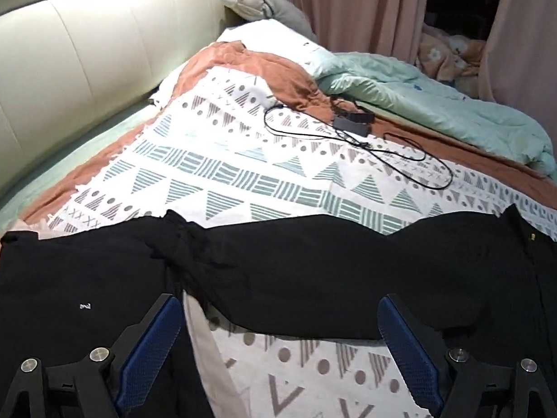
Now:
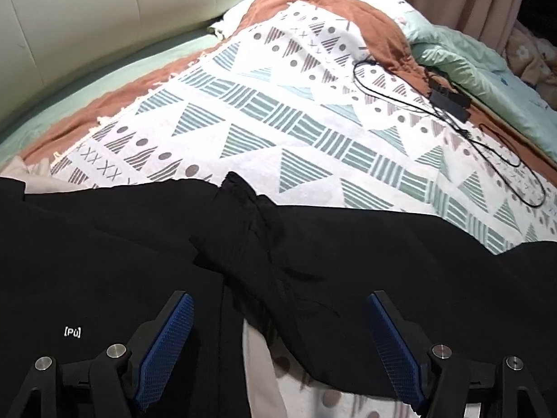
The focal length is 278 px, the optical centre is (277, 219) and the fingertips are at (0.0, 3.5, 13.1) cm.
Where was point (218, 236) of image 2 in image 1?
[160, 242]
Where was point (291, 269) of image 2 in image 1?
[213, 262]
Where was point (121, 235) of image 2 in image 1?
[107, 252]
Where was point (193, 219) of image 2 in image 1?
[147, 237]
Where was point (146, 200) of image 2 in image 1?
[120, 232]
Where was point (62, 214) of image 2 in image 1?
[69, 246]
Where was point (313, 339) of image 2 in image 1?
[230, 301]
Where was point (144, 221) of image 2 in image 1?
[120, 243]
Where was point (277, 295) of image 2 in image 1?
[202, 275]
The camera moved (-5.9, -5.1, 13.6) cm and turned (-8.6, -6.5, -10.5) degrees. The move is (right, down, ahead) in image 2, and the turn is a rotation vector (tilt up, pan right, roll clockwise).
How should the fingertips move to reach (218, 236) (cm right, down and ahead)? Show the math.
In image 1: (160, 242)
Lens distortion: small
Corrected for the turn = (160, 242) rotated by (8.6, 6.5, 10.5) degrees = (197, 182)
Disparity in y = 182 - 236 = -54 px
Pixels from centre = 182 - 219 = -37 px
Depth = (focal length × move down - pixels from centre × move ahead) / disparity = (278 × (-5.1) - (-37) × 13.6) / (-54) = (-1417.8 - (-503.2)) / (-54) = -914.6 / (-54) = 16.9 cm
Right of the camera = (x - centre x) × depth / focal length = (218 - 277) × 16.9 / 278 = -3.6 cm
Down from the camera = (y - centre y) × depth / focal length = (236 - 219) × 16.9 / 278 = 1.0 cm
Offset = (right, down, depth) - fingertips = (-3.6, 1.0, 16.9) - (0.0, 3.5, 13.1) = (-3.6, -2.5, 3.8) cm
Would the fingertips close on that exact spot? no
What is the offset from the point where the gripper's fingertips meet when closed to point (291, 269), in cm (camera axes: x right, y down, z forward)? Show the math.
In image 1: (213, 262)
Lens distortion: small
Corrected for the turn = (213, 262) rotated by (8.6, 6.5, 10.5) degrees = (243, 211)
Disparity in y = 211 - 269 = -58 px
Pixels from centre = 211 - 219 = -8 px
Depth = (focal length × move down - pixels from centre × move ahead) / disparity = (278 × (-5.1) - (-8) × 13.6) / (-58) = (-1417.8 - (-108.8)) / (-58) = -1309 / (-58) = 22.6 cm
Right of the camera = (x - centre x) × depth / focal length = (291 - 277) × 22.6 / 278 = 1.1 cm
Down from the camera = (y - centre y) × depth / focal length = (269 - 219) × 22.6 / 278 = 4.1 cm
Offset = (right, down, depth) - fingertips = (1.1, 4.1, 22.6) - (0.0, 3.5, 13.1) = (1.1, 0.6, 9.5) cm
Would the fingertips close on that exact spot? no
